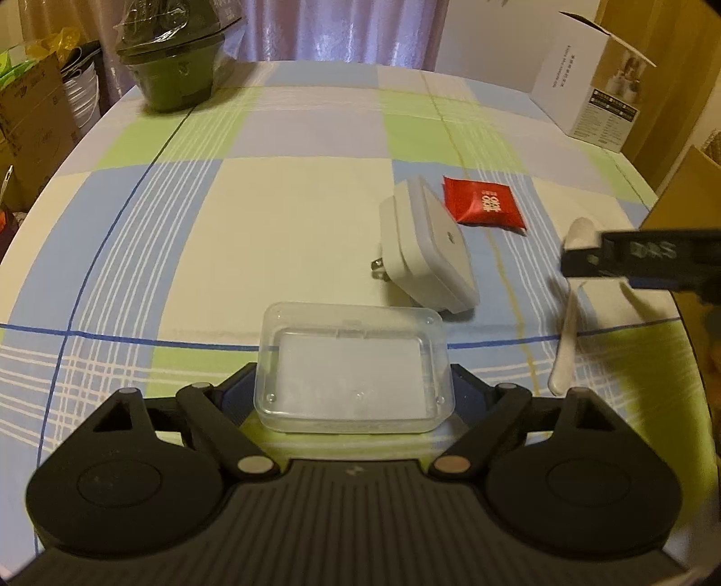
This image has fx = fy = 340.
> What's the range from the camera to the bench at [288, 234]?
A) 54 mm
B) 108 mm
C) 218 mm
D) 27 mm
C
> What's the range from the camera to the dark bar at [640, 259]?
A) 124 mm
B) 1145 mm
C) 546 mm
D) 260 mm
A
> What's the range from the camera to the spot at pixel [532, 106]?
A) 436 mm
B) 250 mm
A
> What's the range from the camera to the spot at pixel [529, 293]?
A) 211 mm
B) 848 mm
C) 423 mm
A
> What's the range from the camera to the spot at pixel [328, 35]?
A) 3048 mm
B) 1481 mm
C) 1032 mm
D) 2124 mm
C
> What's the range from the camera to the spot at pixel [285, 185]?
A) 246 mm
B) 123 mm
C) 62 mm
A
